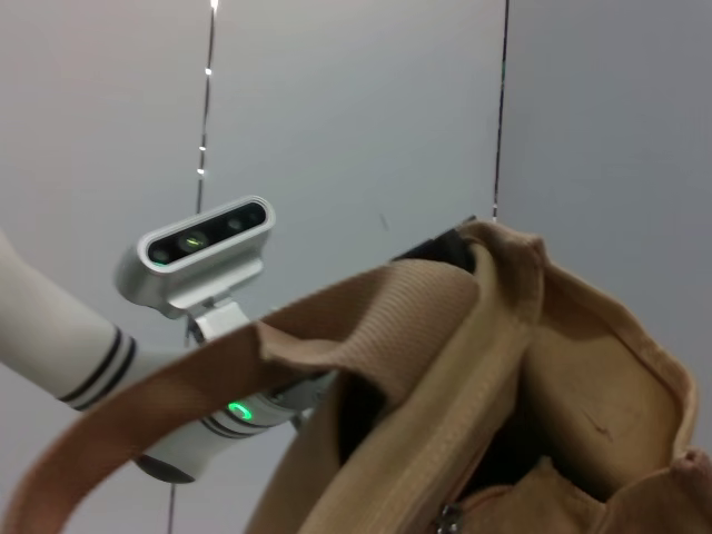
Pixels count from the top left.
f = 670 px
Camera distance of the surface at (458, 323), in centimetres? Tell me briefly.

The camera is separated from the surface at (458, 323) by 20.5cm.

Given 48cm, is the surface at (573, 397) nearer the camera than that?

Yes

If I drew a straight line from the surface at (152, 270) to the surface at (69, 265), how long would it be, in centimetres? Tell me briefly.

The distance separating the surface at (152, 270) and the surface at (69, 265) is roughly 48.3cm.

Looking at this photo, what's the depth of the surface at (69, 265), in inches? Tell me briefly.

In this image, the depth of the surface at (69, 265) is roughly 30.2in.

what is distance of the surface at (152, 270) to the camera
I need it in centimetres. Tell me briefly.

From the lens, the surface at (152, 270) is about 34.1cm away.

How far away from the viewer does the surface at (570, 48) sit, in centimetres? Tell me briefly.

The camera is separated from the surface at (570, 48) by 81.8cm.

